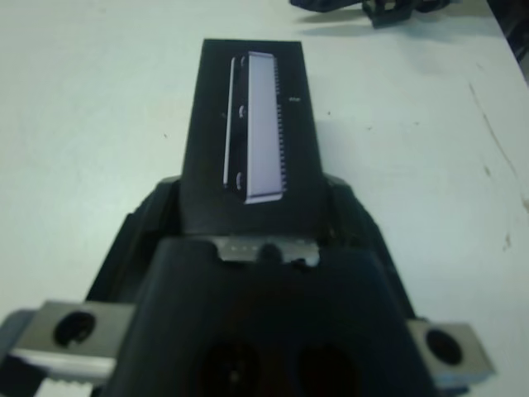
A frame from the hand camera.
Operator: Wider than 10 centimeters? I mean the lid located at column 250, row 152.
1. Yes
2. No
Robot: 2
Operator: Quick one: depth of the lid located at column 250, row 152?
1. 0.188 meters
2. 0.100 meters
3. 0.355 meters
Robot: 2
